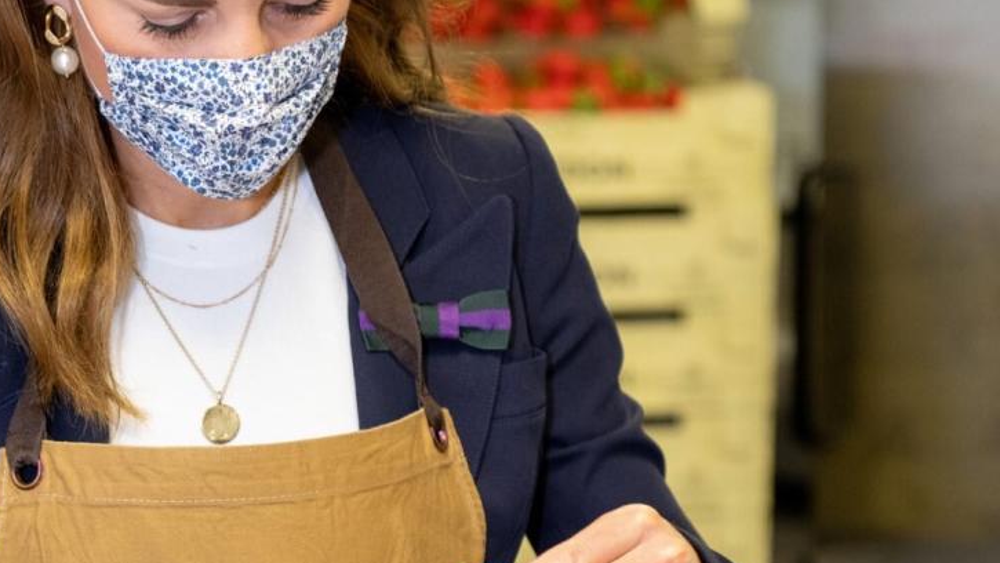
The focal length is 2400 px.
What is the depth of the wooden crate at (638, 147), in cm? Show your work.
Edges: (530, 123), (773, 97)
Physical size ≈ 31.1 cm
Apparent size = √((773 − 530)² + (123 − 97)²) = 244 px
Distance from the camera = focal length × physical size / apparent size = 2400 × 31.1 / 244 = 305.9 cm
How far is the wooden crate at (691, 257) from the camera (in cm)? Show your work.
Edges: (586, 257), (779, 248)
Physical size ≈ 24.8 cm
Apparent size = √((779 − 586)² + (257 − 248)²) = 193 px
Distance from the camera = focal length × physical size / apparent size = 2400 × 24.8 / 193 = 308.4 cm
